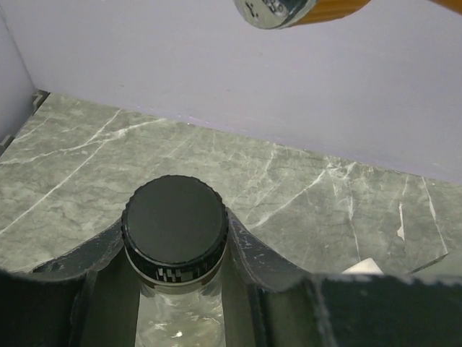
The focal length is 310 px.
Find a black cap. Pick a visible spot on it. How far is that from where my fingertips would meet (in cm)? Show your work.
Where the fingertips would meet: at (185, 212), depth ≈ 14.9 cm
Black cap: at (175, 213), depth ≈ 10.6 cm
Ahead = object depth − fingertip depth = 10.6 − 14.9 = -4.3 cm
Right of the fingertips ≈ -0.2 cm
Down from the fingertips ≈ -0.4 cm
Distance = √(ahead² + right² + down²) = √((-4.3)² + (-0.2)² + (-0.4)²) = 4.3 cm
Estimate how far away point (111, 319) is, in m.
0.08
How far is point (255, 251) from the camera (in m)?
0.09
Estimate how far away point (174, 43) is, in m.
0.36
